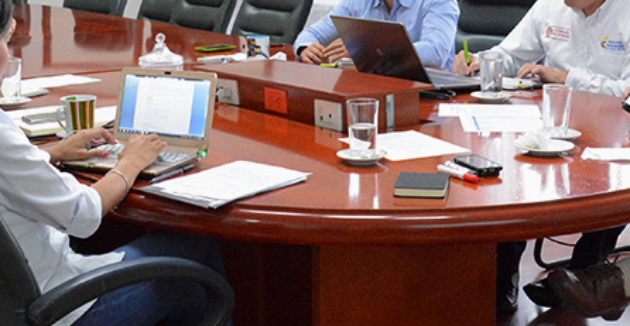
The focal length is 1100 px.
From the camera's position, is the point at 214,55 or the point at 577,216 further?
the point at 214,55

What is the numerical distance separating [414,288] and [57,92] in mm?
1326

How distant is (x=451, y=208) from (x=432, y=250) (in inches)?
22.6

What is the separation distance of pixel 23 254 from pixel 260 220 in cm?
42

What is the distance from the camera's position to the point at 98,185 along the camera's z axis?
2.03 m

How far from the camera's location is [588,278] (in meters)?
2.49

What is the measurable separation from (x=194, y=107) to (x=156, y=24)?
9.51 feet

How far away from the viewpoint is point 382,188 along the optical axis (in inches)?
80.9

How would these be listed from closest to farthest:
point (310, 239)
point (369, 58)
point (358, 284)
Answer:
point (310, 239) → point (358, 284) → point (369, 58)

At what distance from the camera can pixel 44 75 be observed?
3.57 metres

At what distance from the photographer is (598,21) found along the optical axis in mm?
3548

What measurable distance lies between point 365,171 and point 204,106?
0.38 metres

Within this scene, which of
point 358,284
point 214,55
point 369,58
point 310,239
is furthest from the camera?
point 214,55

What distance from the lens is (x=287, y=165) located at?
2241mm

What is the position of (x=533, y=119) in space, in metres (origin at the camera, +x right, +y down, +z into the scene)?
(0.53, -0.11, 2.67)

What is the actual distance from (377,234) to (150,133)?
2.21 feet

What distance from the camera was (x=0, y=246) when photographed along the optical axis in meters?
1.69

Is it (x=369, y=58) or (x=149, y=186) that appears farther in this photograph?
(x=369, y=58)

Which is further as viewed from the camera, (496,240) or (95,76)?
(95,76)

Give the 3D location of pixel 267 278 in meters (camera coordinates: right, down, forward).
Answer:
(-0.11, 0.26, 2.53)

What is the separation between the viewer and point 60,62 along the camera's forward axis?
387 cm

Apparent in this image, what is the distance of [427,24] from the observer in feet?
12.7

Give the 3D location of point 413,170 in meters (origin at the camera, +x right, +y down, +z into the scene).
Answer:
(0.19, 0.01, 2.18)
